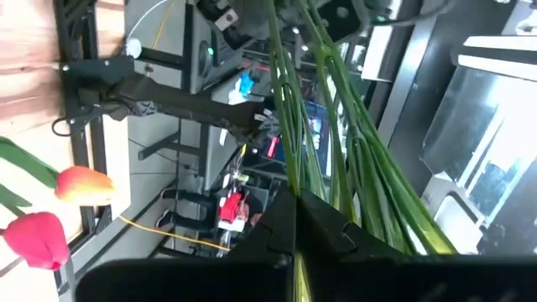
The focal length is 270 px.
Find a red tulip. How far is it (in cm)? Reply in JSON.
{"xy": [34, 236], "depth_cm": 19.0}
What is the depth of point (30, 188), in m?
0.51
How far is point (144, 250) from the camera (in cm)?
290.2
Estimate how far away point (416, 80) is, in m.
3.08
